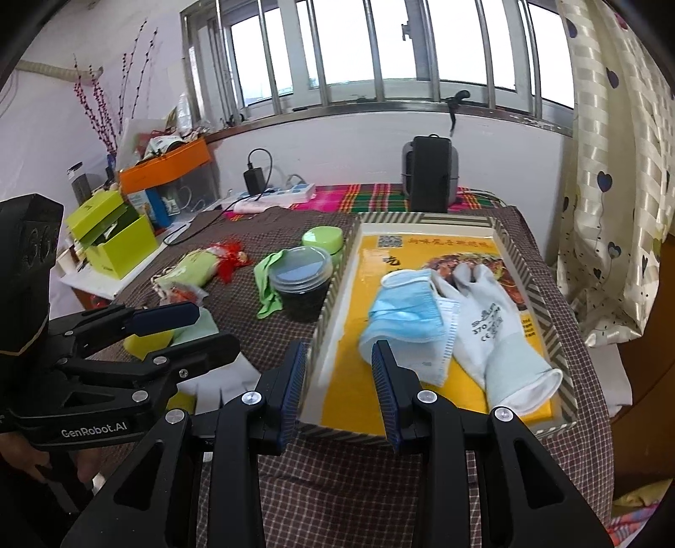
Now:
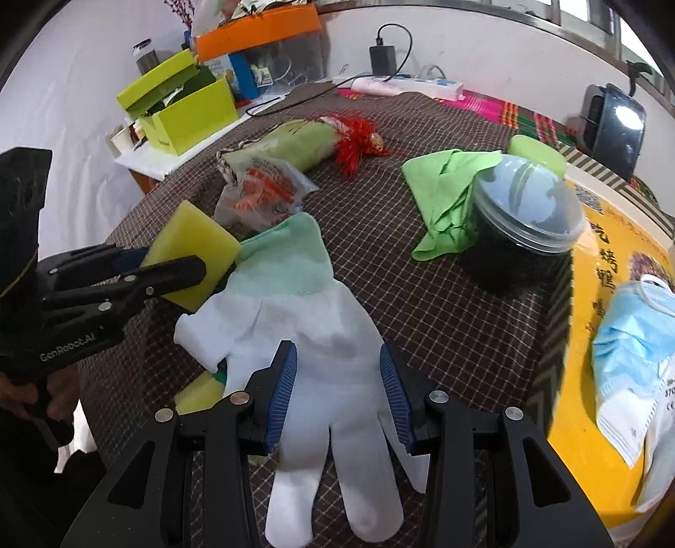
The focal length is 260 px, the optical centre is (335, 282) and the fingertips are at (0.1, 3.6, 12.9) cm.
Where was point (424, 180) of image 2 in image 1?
[259, 275]
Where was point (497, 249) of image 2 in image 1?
[291, 300]
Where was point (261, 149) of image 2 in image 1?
[176, 275]
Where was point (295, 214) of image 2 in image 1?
[199, 310]
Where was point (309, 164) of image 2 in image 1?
[204, 281]
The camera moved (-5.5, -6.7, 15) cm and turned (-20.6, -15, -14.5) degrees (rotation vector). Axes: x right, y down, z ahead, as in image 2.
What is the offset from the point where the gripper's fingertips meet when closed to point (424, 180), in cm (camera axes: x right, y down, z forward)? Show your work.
Same point in image 1: (259, 275)
Lens distortion: too large to triangulate
Depth ≈ 16.3 cm
Right of the camera ≈ 6.1 cm
Down from the camera ≈ -7.1 cm
Offset = (right, down, depth) - fingertips = (6.1, -7.1, 16.3) - (0.1, 3.6, 12.9) = (6.0, -10.7, 3.4) cm
If I closed now, would that point be between the fingertips? no
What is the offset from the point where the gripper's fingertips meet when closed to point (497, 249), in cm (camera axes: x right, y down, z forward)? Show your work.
Same point in image 1: (291, 300)
Lens distortion: too large to triangulate
Depth ≈ 11.4 cm
Right of the camera ≈ 8.3 cm
Down from the camera ≈ -1.7 cm
Offset = (right, down, depth) - fingertips = (8.3, -1.7, 11.4) - (0.1, 3.6, 12.9) = (8.2, -5.3, -1.5) cm
If I closed now, would that point be between the fingertips? no
